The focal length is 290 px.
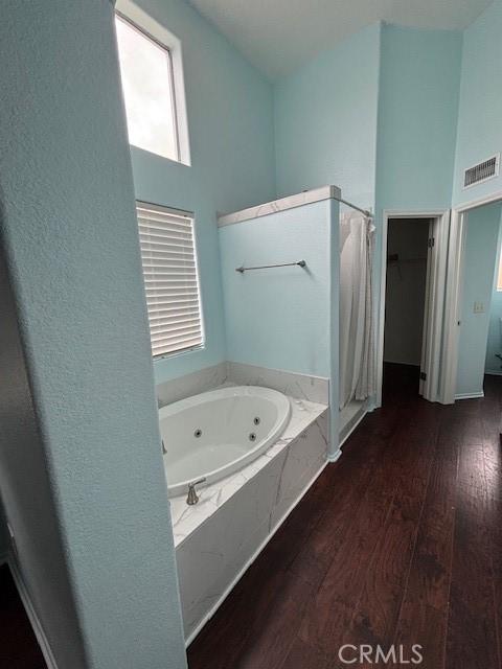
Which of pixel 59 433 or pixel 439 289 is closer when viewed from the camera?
pixel 59 433

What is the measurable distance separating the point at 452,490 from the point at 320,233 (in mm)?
1848

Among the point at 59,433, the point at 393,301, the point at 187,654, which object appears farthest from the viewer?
the point at 393,301

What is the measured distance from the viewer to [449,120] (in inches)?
99.6

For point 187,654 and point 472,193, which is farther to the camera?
point 472,193

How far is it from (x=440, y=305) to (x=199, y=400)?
247cm

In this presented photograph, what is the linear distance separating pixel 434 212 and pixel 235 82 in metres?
2.15

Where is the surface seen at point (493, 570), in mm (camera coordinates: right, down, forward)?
(1103, 1075, 1301)

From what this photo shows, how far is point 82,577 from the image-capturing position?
0.62 meters

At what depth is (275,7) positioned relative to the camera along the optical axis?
6.95ft

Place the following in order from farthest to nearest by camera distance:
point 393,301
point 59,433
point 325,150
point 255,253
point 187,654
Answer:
1. point 393,301
2. point 325,150
3. point 255,253
4. point 187,654
5. point 59,433

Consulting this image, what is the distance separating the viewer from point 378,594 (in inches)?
48.1

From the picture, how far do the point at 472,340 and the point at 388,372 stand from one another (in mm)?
1296

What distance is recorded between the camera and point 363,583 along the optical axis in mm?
1267

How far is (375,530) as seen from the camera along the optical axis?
1.54 m

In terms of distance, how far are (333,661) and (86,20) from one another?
1924 millimetres

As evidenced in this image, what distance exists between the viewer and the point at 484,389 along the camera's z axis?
127 inches

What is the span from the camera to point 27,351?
519mm

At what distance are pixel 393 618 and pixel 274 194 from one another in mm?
3347

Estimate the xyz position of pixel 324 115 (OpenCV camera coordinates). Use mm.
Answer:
(692, -2056, 2680)

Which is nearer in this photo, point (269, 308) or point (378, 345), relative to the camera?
point (269, 308)

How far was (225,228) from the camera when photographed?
245cm

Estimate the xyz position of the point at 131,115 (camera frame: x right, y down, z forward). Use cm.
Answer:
(-81, -147, 192)
